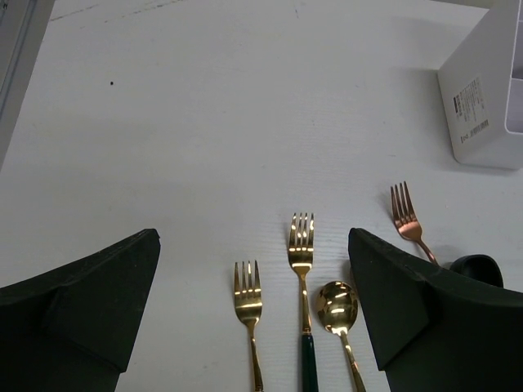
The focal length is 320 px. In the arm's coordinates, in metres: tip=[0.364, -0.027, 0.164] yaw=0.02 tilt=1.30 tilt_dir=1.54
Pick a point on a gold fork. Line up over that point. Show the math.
Gold fork: pixel (405, 220)
Spot straight below the gripper: (233, 284)
Error right in the image ≈ 0.177 m
Error up in the image ≈ 0.065 m
Image right, in the arm's axes = (cos(yaw), sin(yaw)) = (cos(0.02), sin(0.02)) = (1.000, 0.020)
Image up, in the arm's axes = (-sin(yaw), cos(yaw)) = (-0.020, 1.000)
Move = error right × image right + error up × image up = 0.177 × (1.000, 0.020) + 0.065 × (-0.020, 1.000) = (0.176, 0.069) m
Goal = tip + move = (0.364, -0.027) + (0.176, 0.069) = (0.540, 0.042) m
Length of the move = √(0.176² + 0.069²) = 0.189 m
Lined up before moving (within 0.02 m)? 0.189 ≥ 0.02, so no
